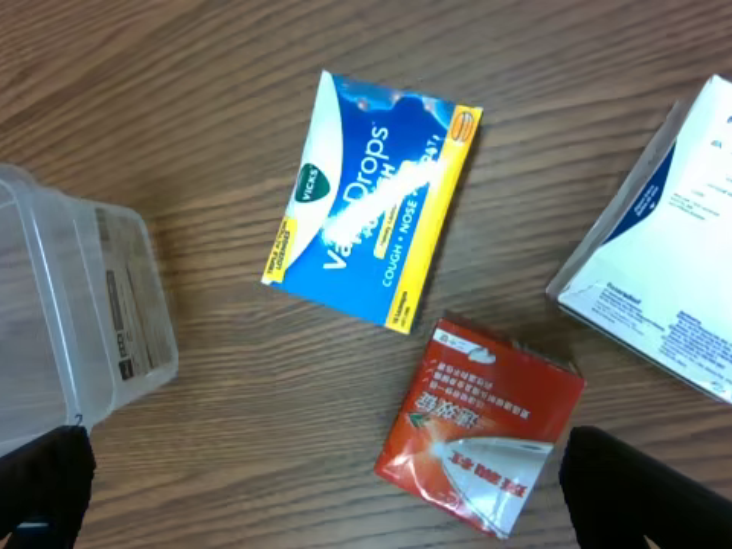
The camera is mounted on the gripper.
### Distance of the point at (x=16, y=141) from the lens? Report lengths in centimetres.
31.7 centimetres

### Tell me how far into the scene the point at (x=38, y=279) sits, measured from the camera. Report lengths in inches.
7.3 inches

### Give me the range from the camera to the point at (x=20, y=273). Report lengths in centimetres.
32.0 centimetres

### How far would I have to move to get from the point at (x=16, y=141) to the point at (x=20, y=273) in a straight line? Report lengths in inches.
3.6 inches

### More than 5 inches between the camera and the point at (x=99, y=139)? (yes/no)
yes

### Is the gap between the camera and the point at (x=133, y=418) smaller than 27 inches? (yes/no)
yes

